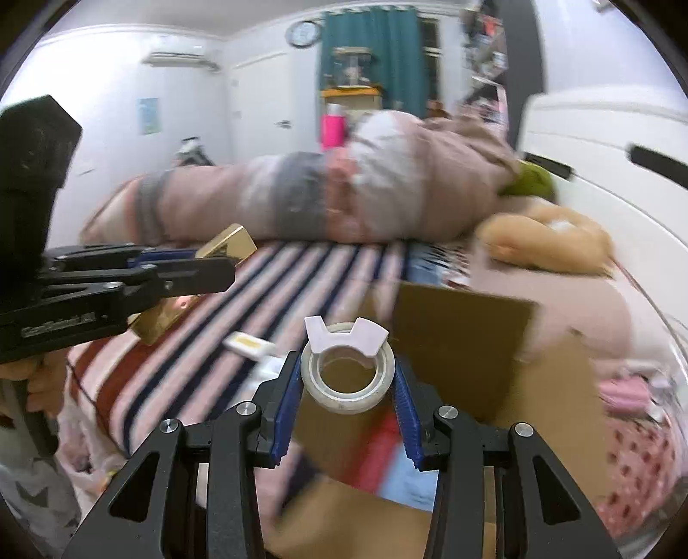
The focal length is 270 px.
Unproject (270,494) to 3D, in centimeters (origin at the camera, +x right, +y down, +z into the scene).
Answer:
(-7.8, 21.6, 21.4)

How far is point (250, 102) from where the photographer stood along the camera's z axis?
8.626ft

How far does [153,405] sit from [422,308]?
390 millimetres

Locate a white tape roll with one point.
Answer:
[347, 387]

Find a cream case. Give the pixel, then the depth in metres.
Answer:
(247,344), 0.382 metres

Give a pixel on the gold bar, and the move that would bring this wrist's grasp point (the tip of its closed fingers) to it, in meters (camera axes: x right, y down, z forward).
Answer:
(228, 245), offset (-0.072, -0.066, 0.021)

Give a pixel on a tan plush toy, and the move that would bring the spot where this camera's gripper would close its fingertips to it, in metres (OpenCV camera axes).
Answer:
[546, 241], offset (0.377, -0.133, 0.250)

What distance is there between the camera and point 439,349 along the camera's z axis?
0.789 ft

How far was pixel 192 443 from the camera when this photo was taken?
60 mm

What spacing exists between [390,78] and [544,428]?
3.121 metres

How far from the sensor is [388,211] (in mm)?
617

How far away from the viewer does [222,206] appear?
0.668 m

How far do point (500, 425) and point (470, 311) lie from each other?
129 millimetres

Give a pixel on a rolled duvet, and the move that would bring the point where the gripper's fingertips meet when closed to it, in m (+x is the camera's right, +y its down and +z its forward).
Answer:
[301,202], offset (-0.111, -0.272, 0.526)

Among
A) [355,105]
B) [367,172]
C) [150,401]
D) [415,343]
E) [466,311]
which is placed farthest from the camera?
[355,105]

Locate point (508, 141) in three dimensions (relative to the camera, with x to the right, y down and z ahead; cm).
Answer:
(91.4, -84.4, 107.5)

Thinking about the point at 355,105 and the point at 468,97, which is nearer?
the point at 468,97

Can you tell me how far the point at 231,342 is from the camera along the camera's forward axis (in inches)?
15.60

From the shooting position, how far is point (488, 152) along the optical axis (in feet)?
1.777

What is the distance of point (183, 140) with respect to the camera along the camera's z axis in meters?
2.126

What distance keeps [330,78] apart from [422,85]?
991 millimetres

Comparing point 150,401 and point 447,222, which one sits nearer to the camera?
point 150,401

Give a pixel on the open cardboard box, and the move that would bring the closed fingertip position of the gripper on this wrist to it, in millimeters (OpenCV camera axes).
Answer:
(465, 344), offset (112, 11, 96)
